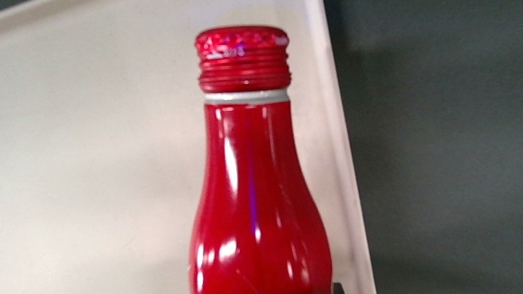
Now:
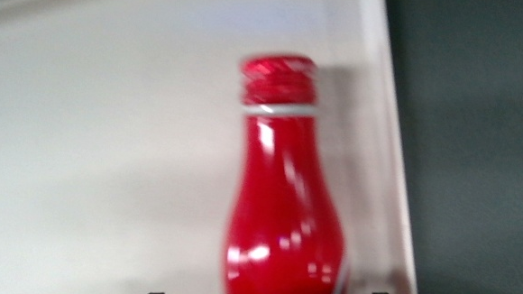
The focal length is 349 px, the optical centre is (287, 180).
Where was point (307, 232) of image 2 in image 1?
moved
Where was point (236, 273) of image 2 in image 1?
moved
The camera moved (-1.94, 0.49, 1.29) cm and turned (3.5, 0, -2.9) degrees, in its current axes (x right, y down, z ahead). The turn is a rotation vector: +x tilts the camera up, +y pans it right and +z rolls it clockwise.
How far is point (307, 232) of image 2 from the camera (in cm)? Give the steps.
Match in image 1: it moved, so can't triangulate
Depth by eye ≈ 13.9 cm
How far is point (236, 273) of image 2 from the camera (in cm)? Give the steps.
Match in image 1: it moved, so can't triangulate
Depth by eye ≈ 14.2 cm
